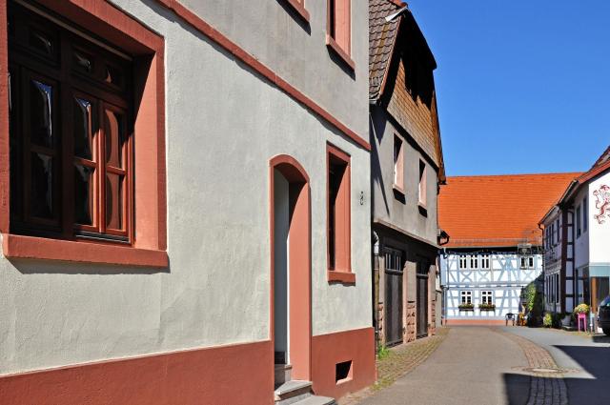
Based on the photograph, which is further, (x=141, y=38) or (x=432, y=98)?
(x=432, y=98)

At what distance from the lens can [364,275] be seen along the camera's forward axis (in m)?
12.0

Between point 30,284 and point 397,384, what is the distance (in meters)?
8.64

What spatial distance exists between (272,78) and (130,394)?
4021 mm

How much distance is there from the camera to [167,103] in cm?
620

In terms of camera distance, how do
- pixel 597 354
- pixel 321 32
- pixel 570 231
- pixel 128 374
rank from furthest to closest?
pixel 570 231 > pixel 597 354 > pixel 321 32 > pixel 128 374

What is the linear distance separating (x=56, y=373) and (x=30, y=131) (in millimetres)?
1402

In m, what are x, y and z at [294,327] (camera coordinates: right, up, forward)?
(-0.11, -1.43, 9.54)

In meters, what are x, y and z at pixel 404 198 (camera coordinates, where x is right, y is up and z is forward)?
(2.36, 0.09, 19.70)

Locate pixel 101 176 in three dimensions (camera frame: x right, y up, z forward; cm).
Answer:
(-136, 17, 555)

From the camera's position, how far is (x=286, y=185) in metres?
9.74

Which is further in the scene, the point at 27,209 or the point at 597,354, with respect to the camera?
the point at 597,354

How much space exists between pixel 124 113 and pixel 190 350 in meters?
1.86

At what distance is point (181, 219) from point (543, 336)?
901 inches

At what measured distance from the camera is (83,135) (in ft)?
17.8

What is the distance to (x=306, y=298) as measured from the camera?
9.55 m

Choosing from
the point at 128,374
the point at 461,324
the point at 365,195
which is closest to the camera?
the point at 128,374

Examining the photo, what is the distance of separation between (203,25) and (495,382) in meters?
8.13

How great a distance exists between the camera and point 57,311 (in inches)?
187

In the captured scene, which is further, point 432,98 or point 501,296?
point 501,296

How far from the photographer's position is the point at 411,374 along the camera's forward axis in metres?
13.8

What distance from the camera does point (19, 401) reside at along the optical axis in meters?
4.31

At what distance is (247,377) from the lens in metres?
7.41
